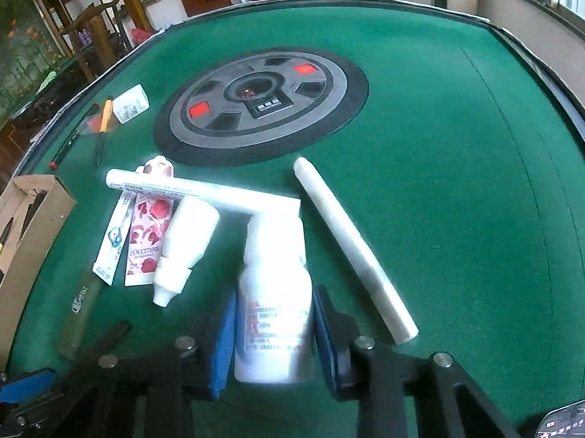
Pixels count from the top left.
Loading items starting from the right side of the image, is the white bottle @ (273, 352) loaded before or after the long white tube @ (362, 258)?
after

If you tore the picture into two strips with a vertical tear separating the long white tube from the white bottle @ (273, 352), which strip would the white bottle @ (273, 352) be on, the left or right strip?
left

